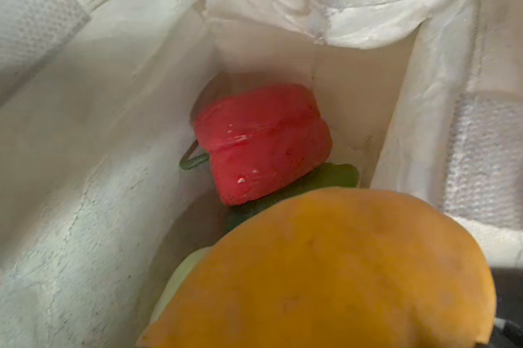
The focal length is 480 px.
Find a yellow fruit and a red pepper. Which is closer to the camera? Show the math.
Yellow fruit: at (311, 340), depth ≈ 7.7 cm
Red pepper: at (264, 136), depth ≈ 25.4 cm
Compare the depths: 7.7 < 25.4
Closer: yellow fruit
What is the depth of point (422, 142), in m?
0.159
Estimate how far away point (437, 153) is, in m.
0.157
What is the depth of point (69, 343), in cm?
20.4
